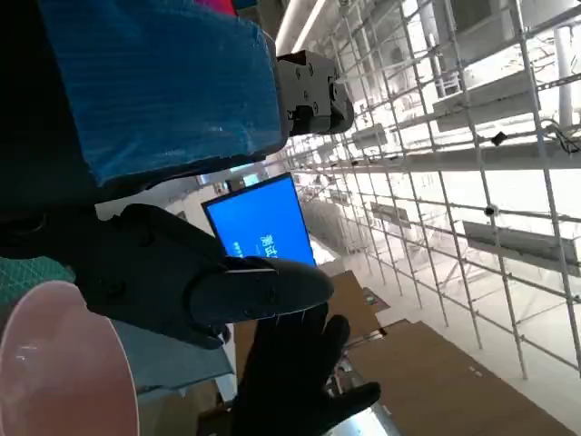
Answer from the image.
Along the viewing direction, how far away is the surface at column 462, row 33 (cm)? 287.3cm.
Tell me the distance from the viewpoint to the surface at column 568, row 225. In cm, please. 257.2cm.
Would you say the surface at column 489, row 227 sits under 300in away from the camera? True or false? True.
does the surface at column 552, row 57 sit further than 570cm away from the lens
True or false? False.
